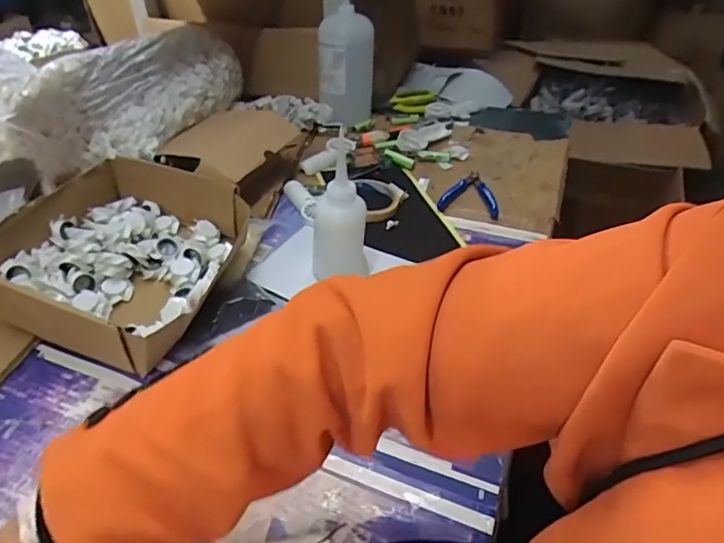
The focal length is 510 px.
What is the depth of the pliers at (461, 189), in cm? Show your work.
Opposite edges: (436, 204), (498, 205)
Physical span parallel to the image plane ≈ 8.7 cm
Apparent span = √((498 - 436)² + (205 - 204)²) = 62 px
Depth = focal length × physical span / apparent span = 510 × 8.7 / 62 = 71.6 cm
